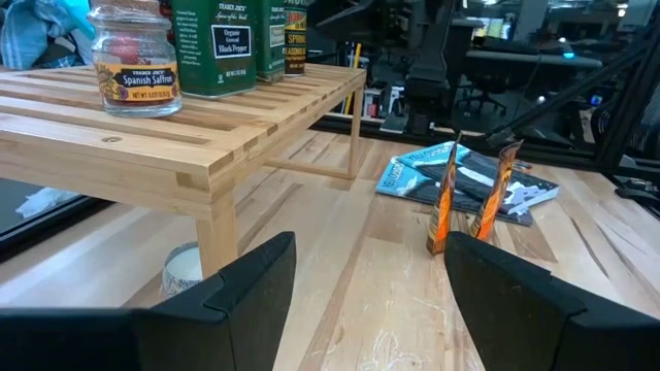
- How far apart sideways are the gripper tips and the cork-topped jar, and in what direction? [mm] Tell me briefly.
- 116 mm left.
- Determine if the end effector, advanced 200 mm along its pointing direction, would still be short of the cork-topped jar. (yes/no)
- no
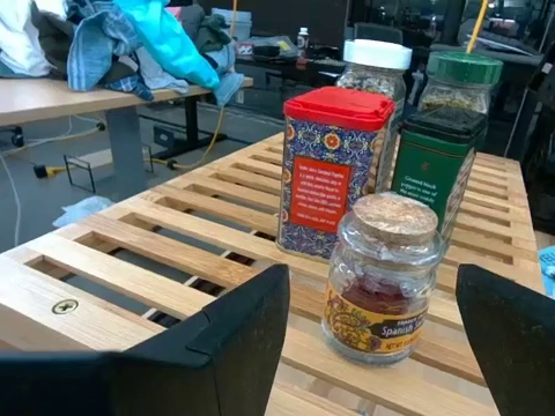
- How far apart sideways are the gripper tips and the cork stopper near (396,220), and in what direction? [mm] Tell me briefly.
- 13 mm right.
- Determine if the end effector, advanced 15 mm along its pointing direction, would still be short of the cork stopper near (396,220). (yes/no)
- yes
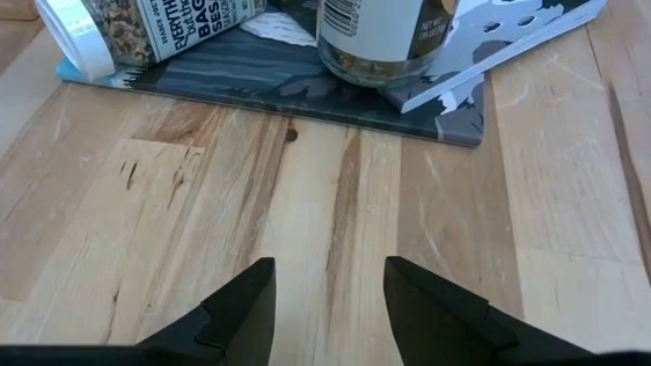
- How far apart sideways are the gripper tips and the jar near (380,39), and in what direction? [mm] Tell me briefly.
- 26 mm right.
- Determine if the end effector, advanced 45 mm along its pointing direction, would still be short of the jar near (380,39). (yes/no)
- yes
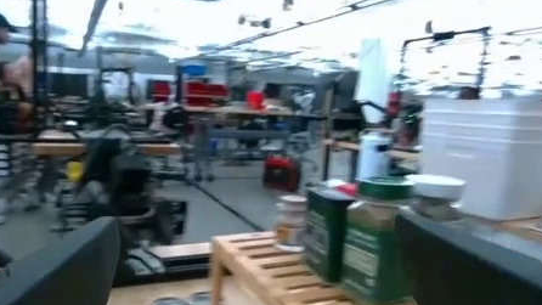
- How far apart sideways are the gripper tips and the green-capped jar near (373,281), and in what direction? [mm] Tell me briefly.
- 113 mm right.
- Determine if the end effector, advanced 380 mm along its pointing direction, would still be short of the green-capped jar. (yes/no)
- no
